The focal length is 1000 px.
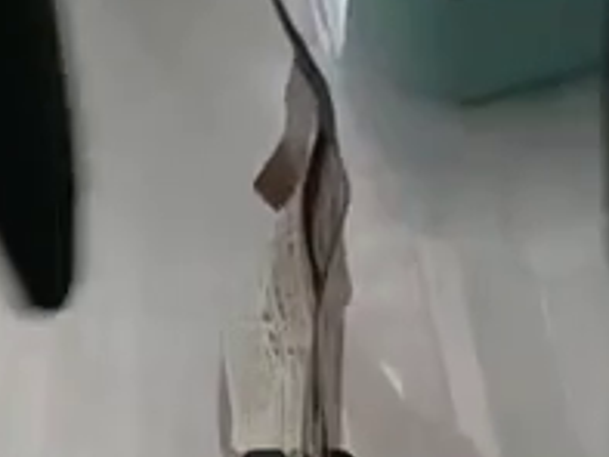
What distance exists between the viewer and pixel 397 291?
37.0cm

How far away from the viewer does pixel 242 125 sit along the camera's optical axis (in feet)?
1.367

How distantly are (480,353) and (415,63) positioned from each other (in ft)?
0.354

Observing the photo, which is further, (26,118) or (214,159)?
(214,159)

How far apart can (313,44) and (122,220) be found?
11.1 cm

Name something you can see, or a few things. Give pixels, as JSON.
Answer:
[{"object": "flat brownish packet", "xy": [292, 291]}]

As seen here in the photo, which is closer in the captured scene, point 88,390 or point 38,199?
point 38,199

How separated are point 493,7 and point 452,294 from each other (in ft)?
0.326

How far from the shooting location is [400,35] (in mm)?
363

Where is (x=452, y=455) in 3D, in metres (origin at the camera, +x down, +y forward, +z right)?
(0.077, 0.337, 0.049)

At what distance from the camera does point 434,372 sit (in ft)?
1.155

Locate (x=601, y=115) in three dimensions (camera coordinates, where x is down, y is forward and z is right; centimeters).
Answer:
(-4.1, 39.5, 11.0)

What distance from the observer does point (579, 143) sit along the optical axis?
15.37 inches

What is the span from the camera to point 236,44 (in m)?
0.438

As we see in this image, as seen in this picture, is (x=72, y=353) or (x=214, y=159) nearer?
(x=72, y=353)

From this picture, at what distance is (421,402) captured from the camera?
34.8 centimetres

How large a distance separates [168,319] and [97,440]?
5.3cm

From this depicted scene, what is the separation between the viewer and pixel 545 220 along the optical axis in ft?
1.233
